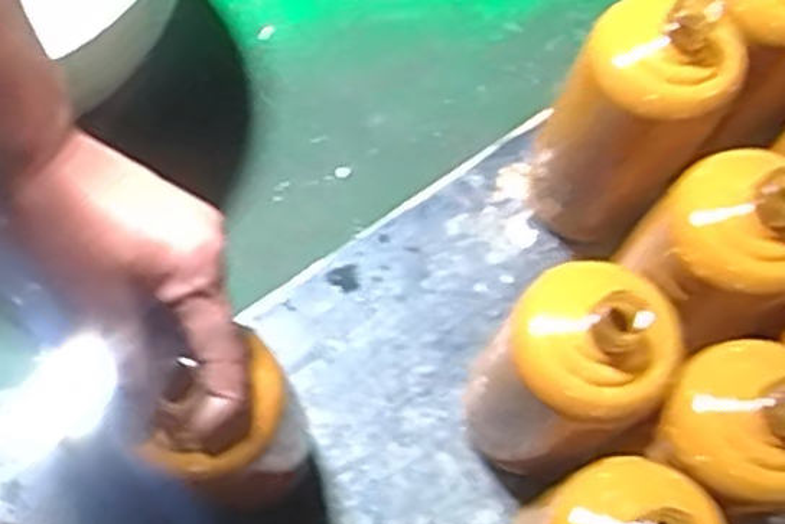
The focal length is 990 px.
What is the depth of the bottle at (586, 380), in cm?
52.9
